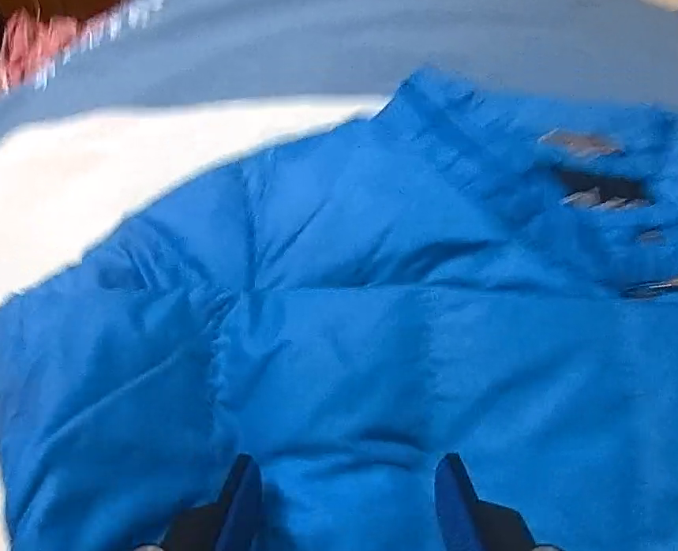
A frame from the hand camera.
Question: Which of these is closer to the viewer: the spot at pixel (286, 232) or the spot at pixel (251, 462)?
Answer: The spot at pixel (251, 462)

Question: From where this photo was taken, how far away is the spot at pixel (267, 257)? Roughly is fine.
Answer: 18 cm

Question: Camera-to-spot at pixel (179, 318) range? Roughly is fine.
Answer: 14 cm

